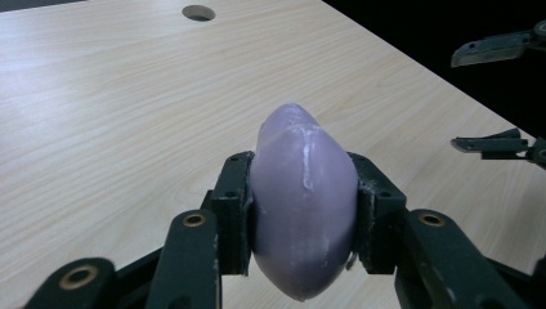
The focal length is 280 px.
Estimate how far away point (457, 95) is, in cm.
44.1
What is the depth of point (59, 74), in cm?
29.9
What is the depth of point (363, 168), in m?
0.094
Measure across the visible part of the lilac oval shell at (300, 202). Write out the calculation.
Real size ≈ 2.9 cm
Opposite edges: (255, 202), (356, 202)
Size in the image = 356 − 255 = 101 px
